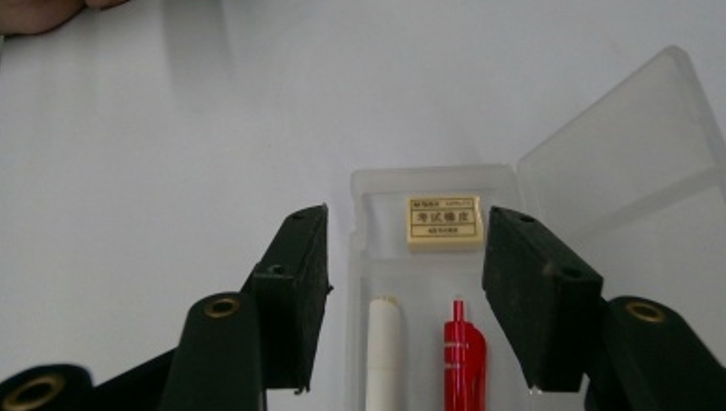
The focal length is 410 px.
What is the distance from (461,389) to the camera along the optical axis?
5.77 inches

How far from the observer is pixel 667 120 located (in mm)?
125

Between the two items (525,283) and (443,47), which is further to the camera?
(443,47)

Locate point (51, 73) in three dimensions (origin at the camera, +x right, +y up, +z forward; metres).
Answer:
(-0.200, 0.084, 0.260)

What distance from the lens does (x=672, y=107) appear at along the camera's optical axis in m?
0.13

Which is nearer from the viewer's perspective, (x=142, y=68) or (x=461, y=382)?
(x=461, y=382)

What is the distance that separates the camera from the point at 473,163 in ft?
0.65

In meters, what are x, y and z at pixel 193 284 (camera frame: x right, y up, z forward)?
(-0.079, -0.037, 0.188)

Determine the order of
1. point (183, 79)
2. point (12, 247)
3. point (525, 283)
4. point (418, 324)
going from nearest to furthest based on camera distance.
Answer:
1. point (525, 283)
2. point (418, 324)
3. point (12, 247)
4. point (183, 79)

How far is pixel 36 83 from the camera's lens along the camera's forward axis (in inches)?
10.15

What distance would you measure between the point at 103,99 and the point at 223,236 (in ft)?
0.42

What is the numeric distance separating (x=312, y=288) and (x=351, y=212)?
4.31 inches

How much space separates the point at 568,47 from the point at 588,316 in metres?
0.20

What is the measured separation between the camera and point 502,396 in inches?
6.06

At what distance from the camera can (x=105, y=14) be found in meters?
0.28

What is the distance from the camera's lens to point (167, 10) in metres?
0.28

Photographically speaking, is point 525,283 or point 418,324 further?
point 418,324

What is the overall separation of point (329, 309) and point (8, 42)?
0.967ft

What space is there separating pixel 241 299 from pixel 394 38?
0.685 feet

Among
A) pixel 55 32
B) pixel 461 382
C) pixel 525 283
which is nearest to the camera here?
pixel 525 283

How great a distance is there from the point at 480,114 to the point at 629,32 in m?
0.10

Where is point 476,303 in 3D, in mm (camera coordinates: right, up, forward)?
(48, -41, 170)

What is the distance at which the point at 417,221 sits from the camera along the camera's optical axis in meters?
0.17
